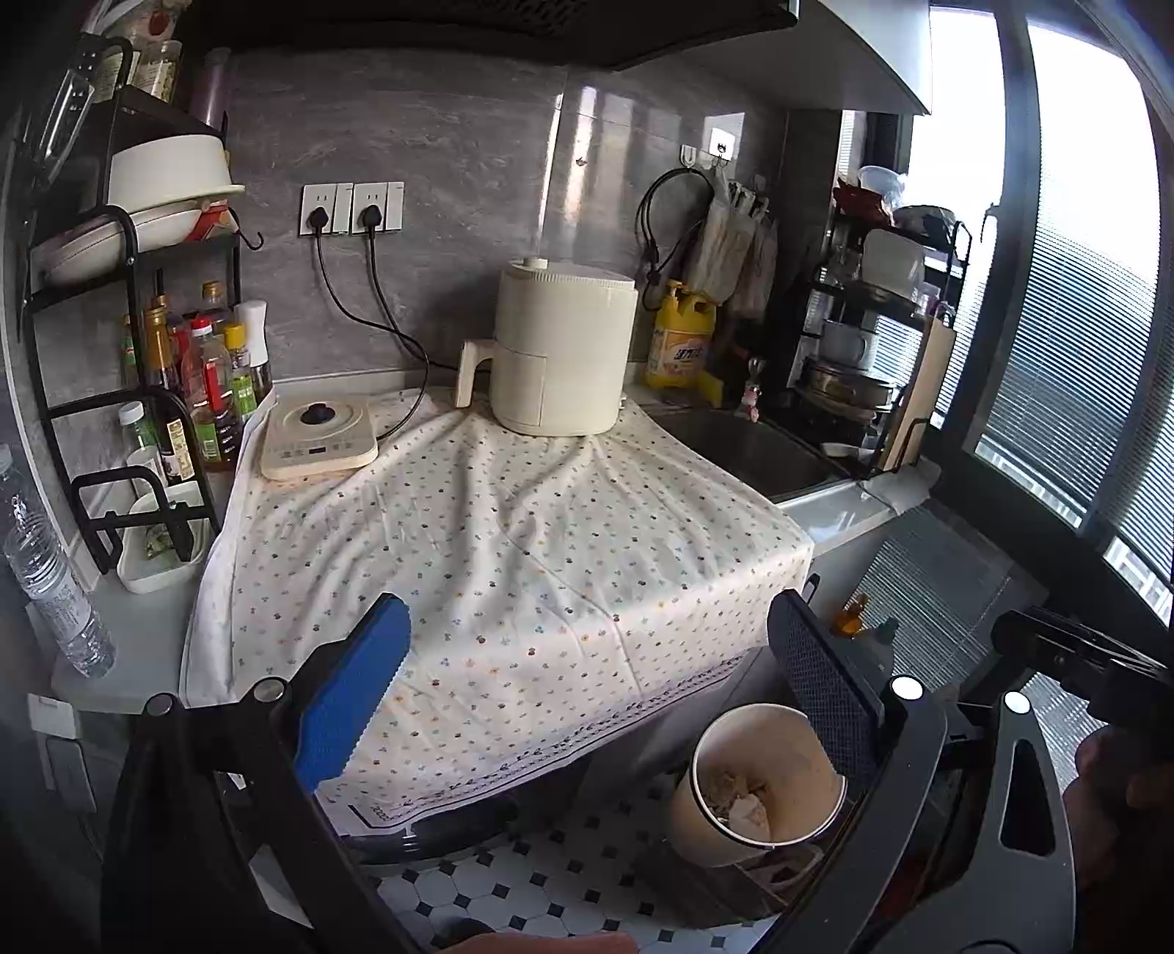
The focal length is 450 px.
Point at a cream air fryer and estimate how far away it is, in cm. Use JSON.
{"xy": [560, 339], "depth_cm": 62.7}
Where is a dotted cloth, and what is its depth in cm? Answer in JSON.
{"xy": [577, 584], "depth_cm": 44.6}
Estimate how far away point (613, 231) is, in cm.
82.0
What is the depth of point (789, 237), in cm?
90.3
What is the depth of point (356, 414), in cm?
63.3
